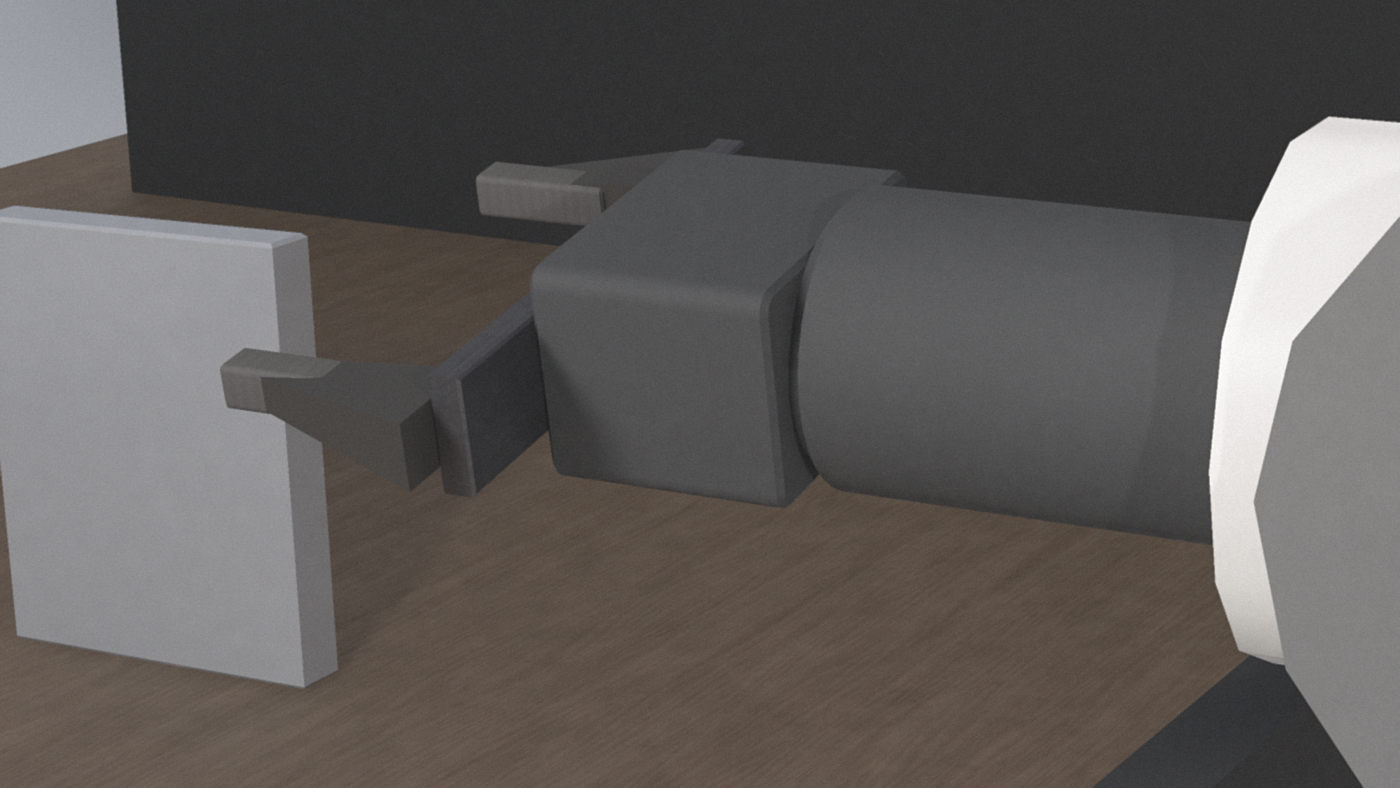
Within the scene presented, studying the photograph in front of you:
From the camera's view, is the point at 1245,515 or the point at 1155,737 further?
the point at 1155,737

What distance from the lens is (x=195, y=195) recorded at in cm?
550.8

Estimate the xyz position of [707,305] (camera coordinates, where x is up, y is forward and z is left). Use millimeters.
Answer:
(13, 505, -1)

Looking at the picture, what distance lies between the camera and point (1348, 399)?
43.7 cm

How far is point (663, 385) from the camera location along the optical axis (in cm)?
51.5

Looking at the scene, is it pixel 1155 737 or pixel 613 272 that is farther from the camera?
pixel 1155 737

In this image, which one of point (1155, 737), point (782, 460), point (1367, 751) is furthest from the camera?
point (1155, 737)

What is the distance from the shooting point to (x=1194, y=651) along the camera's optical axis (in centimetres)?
320.6

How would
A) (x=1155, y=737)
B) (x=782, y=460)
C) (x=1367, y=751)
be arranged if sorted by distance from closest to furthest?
(x=1367, y=751), (x=782, y=460), (x=1155, y=737)

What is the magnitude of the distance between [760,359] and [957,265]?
33 millimetres

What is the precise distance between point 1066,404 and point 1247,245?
0.130 ft

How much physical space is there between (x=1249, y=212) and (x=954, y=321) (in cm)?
391.8

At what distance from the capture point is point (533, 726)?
307.7 cm

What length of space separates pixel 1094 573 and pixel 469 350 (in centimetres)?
297.4

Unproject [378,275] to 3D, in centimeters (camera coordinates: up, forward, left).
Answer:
(17.6, 491.7, 47.7)

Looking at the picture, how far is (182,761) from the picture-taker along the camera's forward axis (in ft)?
9.923

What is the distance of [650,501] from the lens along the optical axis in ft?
12.318

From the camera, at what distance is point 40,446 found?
3292 mm

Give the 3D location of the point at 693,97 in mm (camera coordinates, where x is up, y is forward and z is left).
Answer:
(434, 4844, 10)

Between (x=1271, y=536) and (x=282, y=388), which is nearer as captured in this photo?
(x=1271, y=536)

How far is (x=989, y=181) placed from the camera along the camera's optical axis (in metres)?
4.574

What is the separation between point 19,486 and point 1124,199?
5.664 feet
